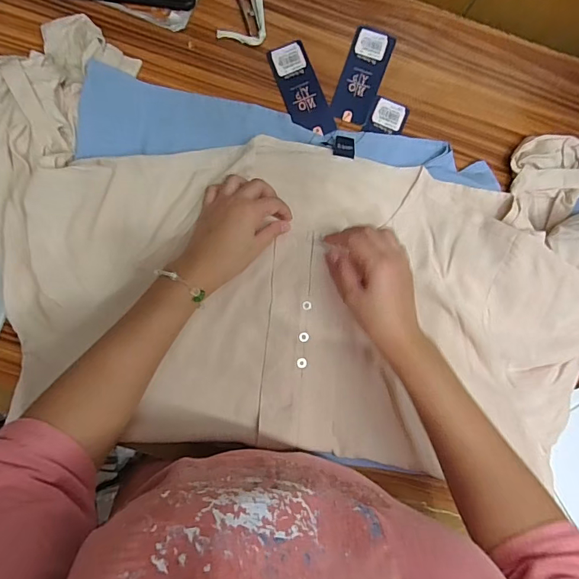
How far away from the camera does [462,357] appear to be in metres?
0.47

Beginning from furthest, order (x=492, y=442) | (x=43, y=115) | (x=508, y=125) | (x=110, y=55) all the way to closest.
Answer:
(x=508, y=125), (x=110, y=55), (x=43, y=115), (x=492, y=442)

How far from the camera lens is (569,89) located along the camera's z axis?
1.727ft

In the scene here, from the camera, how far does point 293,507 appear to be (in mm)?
245

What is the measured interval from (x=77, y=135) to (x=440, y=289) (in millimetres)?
429

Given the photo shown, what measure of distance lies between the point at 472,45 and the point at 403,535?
554 millimetres

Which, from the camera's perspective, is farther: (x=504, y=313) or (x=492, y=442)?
(x=504, y=313)

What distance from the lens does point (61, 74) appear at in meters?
0.46

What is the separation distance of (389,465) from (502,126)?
0.43 metres

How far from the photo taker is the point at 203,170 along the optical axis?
0.47 metres

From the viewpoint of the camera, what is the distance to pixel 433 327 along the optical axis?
48.0cm

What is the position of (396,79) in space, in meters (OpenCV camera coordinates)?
(0.129, -0.255, 0.508)

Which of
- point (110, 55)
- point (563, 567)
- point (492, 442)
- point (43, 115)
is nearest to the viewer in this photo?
point (563, 567)

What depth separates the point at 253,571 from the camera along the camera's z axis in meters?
0.20

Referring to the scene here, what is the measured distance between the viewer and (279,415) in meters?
0.46

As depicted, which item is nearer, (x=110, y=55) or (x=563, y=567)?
(x=563, y=567)

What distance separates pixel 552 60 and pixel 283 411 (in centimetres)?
54.6

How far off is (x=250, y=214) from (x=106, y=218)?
163 millimetres

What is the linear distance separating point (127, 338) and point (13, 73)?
29.4 centimetres

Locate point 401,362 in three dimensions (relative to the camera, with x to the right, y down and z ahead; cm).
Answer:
(10.1, 6.6, 38.1)

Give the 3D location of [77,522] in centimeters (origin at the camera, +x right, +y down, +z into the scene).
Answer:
(-14.1, 15.5, 27.9)

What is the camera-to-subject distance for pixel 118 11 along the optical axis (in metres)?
0.48

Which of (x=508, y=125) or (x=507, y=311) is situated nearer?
(x=507, y=311)
